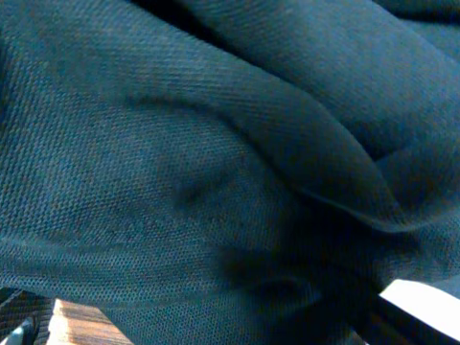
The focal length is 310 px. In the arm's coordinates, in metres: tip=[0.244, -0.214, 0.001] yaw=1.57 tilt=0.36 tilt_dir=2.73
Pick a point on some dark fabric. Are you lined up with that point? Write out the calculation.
Dark fabric: at (168, 144)
Where the gripper would land: (185, 282)
Gap right in the picture ≈ -0.007 m
Gap up in the picture ≈ 0.043 m
Picture right, in the arm's axes = (cos(yaw), sin(yaw)) = (cos(1.57), sin(1.57)) = (0.001, 1.000)
Picture up, in the arm's axes = (-sin(yaw), cos(yaw)) = (-1.000, 0.001)
Move = gap right × picture right + gap up × picture up = -0.007 × (0.001, 1.000) + 0.043 × (-1.000, 0.001) = (-0.043, -0.007) m
New position = tip + move = (0.244, -0.214) + (-0.043, -0.007) = (0.201, -0.221) m
Length of the move = √((-0.043)² + (-0.007)²) = 0.044 m
Lined up (within 0.02 m)? 0.044 ≥ 0.02, so no
